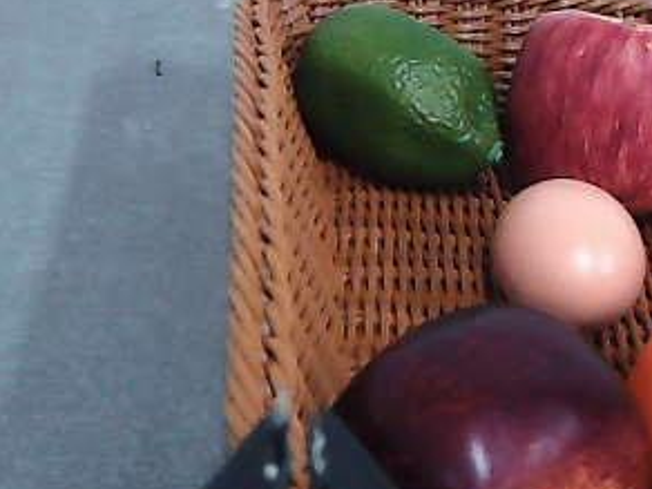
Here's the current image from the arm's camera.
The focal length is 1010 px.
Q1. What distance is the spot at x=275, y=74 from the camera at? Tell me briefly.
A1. Around 32.3 centimeters.

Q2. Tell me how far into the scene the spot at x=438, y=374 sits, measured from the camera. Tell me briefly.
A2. Close to 21.2 centimeters.

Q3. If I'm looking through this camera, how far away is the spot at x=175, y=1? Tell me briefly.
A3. It's 52.8 centimeters away.

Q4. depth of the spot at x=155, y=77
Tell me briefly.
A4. The depth is 45.4 centimeters.

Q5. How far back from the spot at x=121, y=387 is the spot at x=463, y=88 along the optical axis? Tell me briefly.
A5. by 5.8 centimeters

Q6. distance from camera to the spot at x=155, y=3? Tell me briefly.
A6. It's 52.3 centimeters away.

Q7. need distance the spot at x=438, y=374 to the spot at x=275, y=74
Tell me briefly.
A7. Straight line: 14.3 centimeters.

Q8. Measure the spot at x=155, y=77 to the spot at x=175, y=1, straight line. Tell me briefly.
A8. 9.1 centimeters

